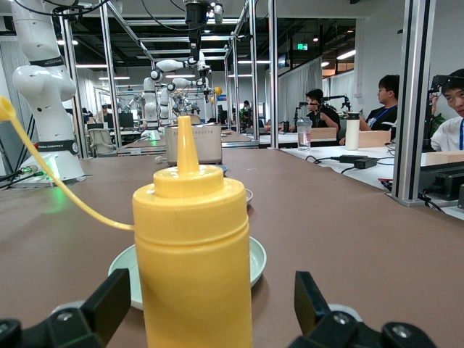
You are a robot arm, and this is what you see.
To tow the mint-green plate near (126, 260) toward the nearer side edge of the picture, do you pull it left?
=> yes
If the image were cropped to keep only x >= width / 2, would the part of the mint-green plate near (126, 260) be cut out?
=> yes
